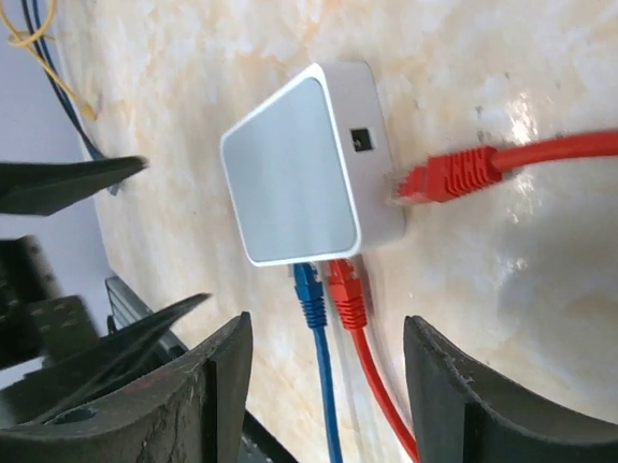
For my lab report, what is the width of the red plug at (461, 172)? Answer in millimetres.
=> 14 mm
